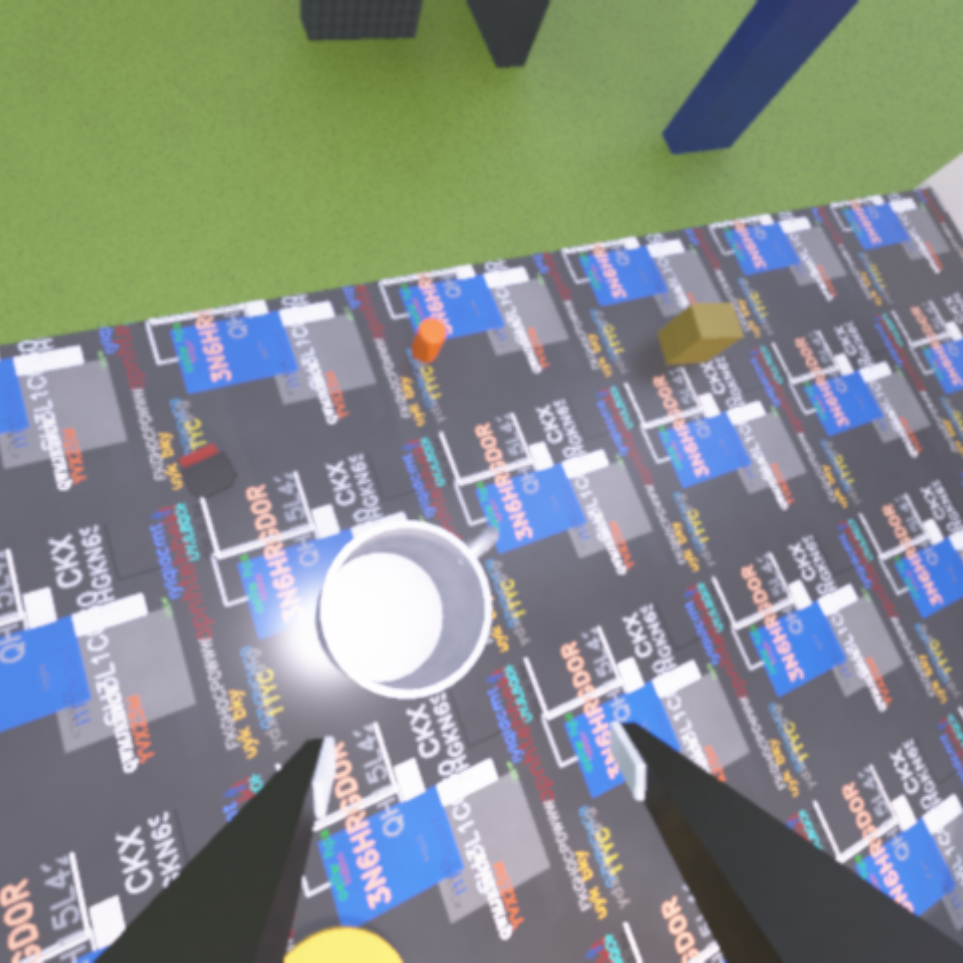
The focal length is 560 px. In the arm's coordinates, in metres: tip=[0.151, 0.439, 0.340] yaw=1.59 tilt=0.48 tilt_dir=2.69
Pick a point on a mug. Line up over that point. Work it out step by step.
Mug: at (406, 608)
Going straight down, the gripper lands at: (361, 685)
Offset right in the image: about 0.032 m
Offset up in the image: about 0.049 m
Image right, in the arm's axes = (cos(yaw), sin(yaw)) = (cos(1.59), sin(1.59)) = (-0.019, 1.000)
Image up, in the arm's axes = (-sin(yaw), cos(yaw)) = (-1.000, -0.019)
Move = offset right * image right + offset up * image up = 0.032 * (-0.019, 1.000) + 0.049 * (-1.000, -0.019) = (-0.050, 0.031) m
New position = tip + move = (0.151, 0.439) + (-0.050, 0.031) = (0.101, 0.470) m
Distance to move = sqrt((-0.050)^2 + 0.031^2) = 0.059 m
Lined up already (within 0.02 m)? 0.059 >= 0.02, so no
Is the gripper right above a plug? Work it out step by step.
Plug: at (207, 472)
Going straight down, the gripper lands at: (361, 685)
Offset right in the image: about -0.103 m
Offset up in the image: about 0.145 m
Image right, in the arm's axes = (cos(yaw), sin(yaw)) = (cos(1.59), sin(1.59)) = (-0.019, 1.000)
Image up, in the arm's axes = (-sin(yaw), cos(yaw)) = (-1.000, -0.019)
Move = offset right * image right + offset up * image up = -0.103 * (-0.019, 1.000) + 0.145 * (-1.000, -0.019) = (-0.143, -0.106) m
New position = tip + move = (0.151, 0.439) + (-0.143, -0.106) = (0.008, 0.333) m
Distance to move = sqrt((-0.143)^2 + (-0.106)^2) = 0.178 m
Lined up (within 0.02 m)? 0.178 >= 0.02, so no
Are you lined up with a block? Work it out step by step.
Block: at (699, 334)
Going straight down, the gripper lands at: (361, 685)
Offset right in the image: about 0.282 m
Offset up in the image: about 0.264 m
Image right, in the arm's axes = (cos(yaw), sin(yaw)) = (cos(1.59), sin(1.59)) = (-0.019, 1.000)
Image up, in the arm's axes = (-sin(yaw), cos(yaw)) = (-1.000, -0.019)
Move = offset right * image right + offset up * image up = 0.282 * (-0.019, 1.000) + 0.264 * (-1.000, -0.019) = (-0.269, 0.277) m
New position = tip + move = (0.151, 0.439) + (-0.269, 0.277) = (-0.118, 0.716) m
Distance to move = sqrt((-0.269)^2 + 0.277^2) = 0.386 m
Lined up (within 0.02 m)? 0.386 >= 0.02, so no
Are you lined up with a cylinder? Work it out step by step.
Cylinder: at (428, 340)
Going straight down, the gripper lands at: (361, 685)
Offset right in the image: about 0.050 m
Offset up in the image: about 0.244 m
Image right, in the arm's axes = (cos(yaw), sin(yaw)) = (cos(1.59), sin(1.59)) = (-0.019, 1.000)
Image up, in the arm's axes = (-sin(yaw), cos(yaw)) = (-1.000, -0.019)
Move = offset right * image right + offset up * image up = 0.050 * (-0.019, 1.000) + 0.244 * (-1.000, -0.019) = (-0.245, 0.045) m
New position = tip + move = (0.151, 0.439) + (-0.245, 0.045) = (-0.094, 0.484) m
Distance to move = sqrt((-0.245)^2 + 0.045^2) = 0.249 m
Lined up (within 0.02 m)? 0.249 >= 0.02, so no
